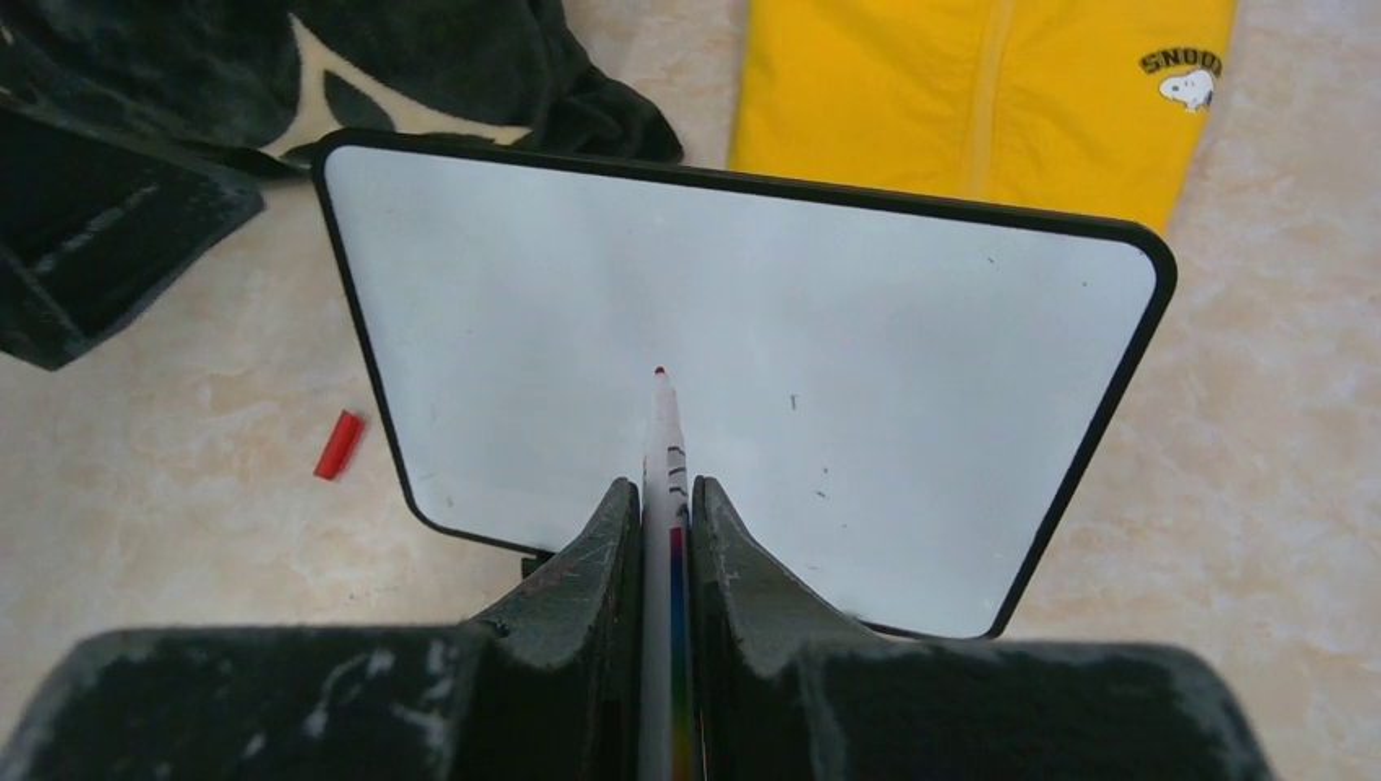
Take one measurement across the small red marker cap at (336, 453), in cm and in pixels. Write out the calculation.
Physical size ≈ 4.0 cm
Opposite edges: (325, 479), (354, 416)
Size in the image = √((354 − 325)² + (479 − 416)²) = 69 px
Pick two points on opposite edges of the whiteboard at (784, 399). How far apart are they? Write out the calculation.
Physical size ≈ 29.5 cm
Opposite edges: (364, 347), (1096, 438)
Size in the image = √((1096 − 364)² + (438 − 347)²) = 738 px
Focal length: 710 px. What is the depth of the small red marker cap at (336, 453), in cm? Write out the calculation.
Depth = focal length × physical size / size in the image = 710 × 4.0 / 69 = 41.2 cm
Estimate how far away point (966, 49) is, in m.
0.43
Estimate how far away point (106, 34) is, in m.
0.37
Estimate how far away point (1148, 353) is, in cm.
40.1
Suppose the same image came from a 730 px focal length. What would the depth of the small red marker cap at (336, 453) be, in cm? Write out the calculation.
Depth = focal length × physical size / size in the image = 730 × 4.0 / 69 = 42.3 cm
